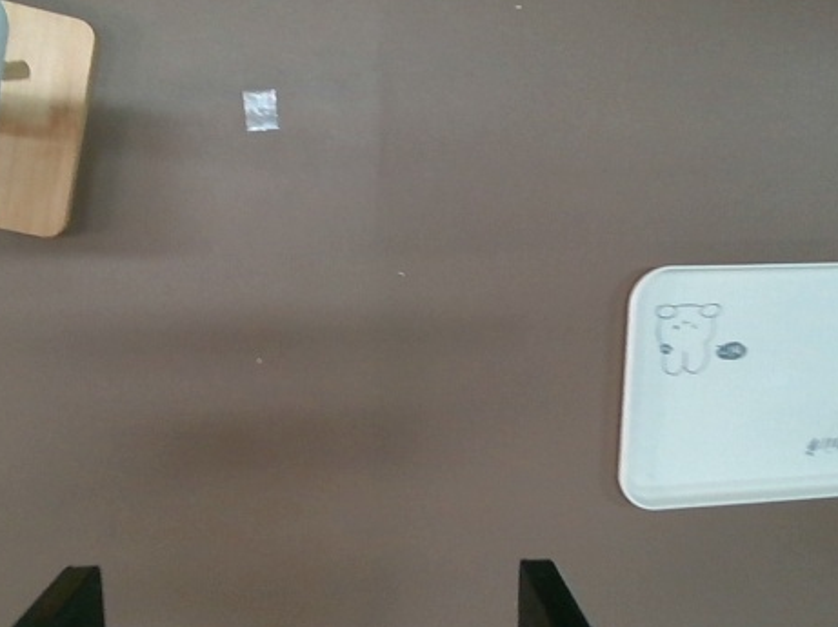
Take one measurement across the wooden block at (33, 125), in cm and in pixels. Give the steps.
True size ≈ 15.9 cm
Opposite edges: (14, 230), (54, 13)
Size in pixels = √((54 − 14)² + (230 − 13)²) = 221 px
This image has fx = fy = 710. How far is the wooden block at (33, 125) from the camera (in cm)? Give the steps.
Distance from the camera = focal length × true size / size in pixels = 710 × 15.9 / 221 = 51.1 cm
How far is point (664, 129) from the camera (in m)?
0.577
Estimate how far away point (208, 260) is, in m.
0.551
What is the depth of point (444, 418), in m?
0.597
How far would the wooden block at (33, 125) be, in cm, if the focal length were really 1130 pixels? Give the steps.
Distance from the camera = focal length × true size / size in pixels = 1130 × 15.9 / 221 = 81.3 cm
